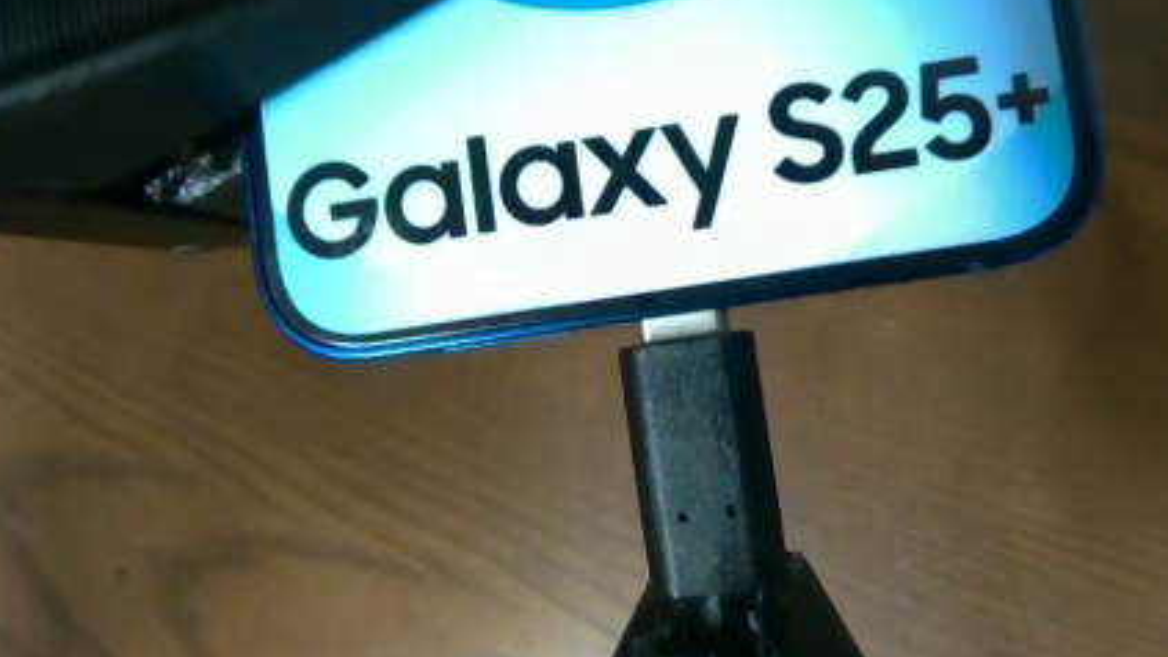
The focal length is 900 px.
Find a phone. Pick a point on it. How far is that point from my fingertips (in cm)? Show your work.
Where the fingertips would meet: at (707, 645), depth: about 9.5 cm
Phone: at (746, 109), depth: about 7.7 cm
Forward = object depth - fingertip depth = 7.7 - 9.5 = -1.8 cm
Right of the fingertips: about 0.3 cm
Down from the fingertips: about -5.3 cm
Total distance = sqrt(forward^2 + right^2 + down^2) = sqrt((-1.8)^2 + 0.3^2 + (-5.3)^2) = 5.6 cm
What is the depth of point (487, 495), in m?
0.303
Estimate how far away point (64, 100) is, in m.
0.064
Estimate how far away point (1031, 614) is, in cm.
26.2
